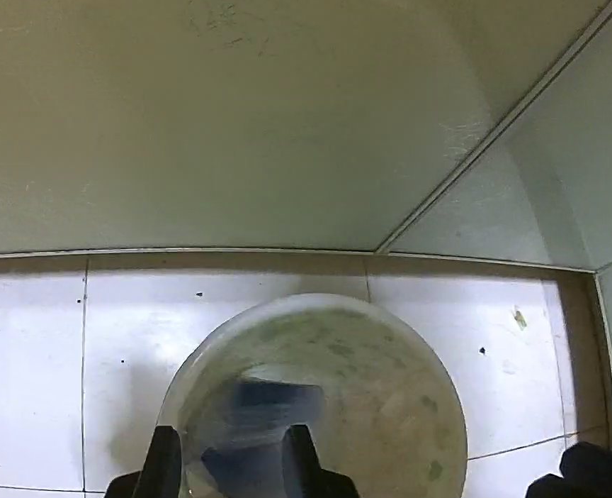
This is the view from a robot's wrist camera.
Input: Based on this photo, what's the distance between the surface at (462, 169) and the surface at (38, 116)?
(1) 0.263 m
(2) 0.490 m
(3) 0.141 m
Output: 1
Input: Estimate how far the surface at (437, 19) lies from the surface at (554, 72) in the physical scene.
(1) 0.081 m
(2) 0.164 m
(3) 0.329 m
(4) 0.663 m
Output: 1
Input: What margin of depth does the surface at (554, 72) have over the surface at (437, 19)?
(1) 0.015 m
(2) 0.009 m
(3) 0.027 m
Output: 3
Input: Would the surface at (81, 465) be farther from the viewpoint than the surface at (326, 20)?
(1) No
(2) Yes
Output: 2
Input: Range to the surface at (184, 176)?
(1) 0.266 m
(2) 0.159 m
Output: 1
Input: depth from camera for the surface at (462, 169)
(1) 0.564 m
(2) 0.077 m
(3) 0.290 m
(4) 0.149 m
Output: 3
Input: How far off is the surface at (38, 116) from whoever took this picture?
(1) 0.404 m
(2) 0.186 m
Output: 2
